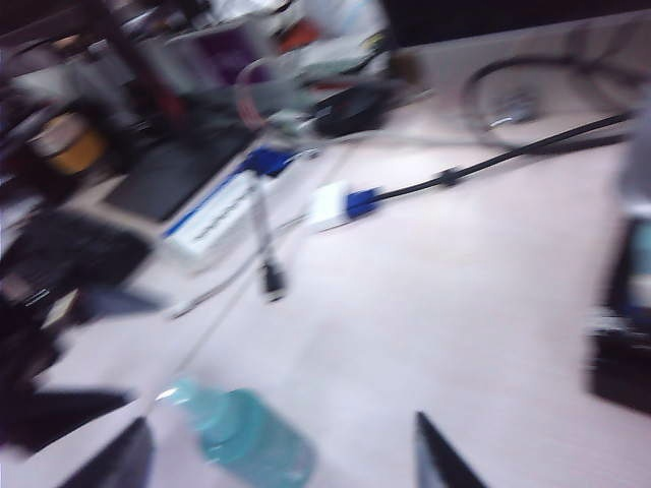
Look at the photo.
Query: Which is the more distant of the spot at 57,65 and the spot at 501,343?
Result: the spot at 57,65
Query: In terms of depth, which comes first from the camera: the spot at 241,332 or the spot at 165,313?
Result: Closer: the spot at 241,332
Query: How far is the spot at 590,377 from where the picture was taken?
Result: About 26.4 centimeters from the camera.
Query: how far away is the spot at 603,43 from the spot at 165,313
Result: Straight line: 48.9 centimeters.
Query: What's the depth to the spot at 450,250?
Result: 39.9 centimeters or so.
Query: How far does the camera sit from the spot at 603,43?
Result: Roughly 37.3 centimeters.
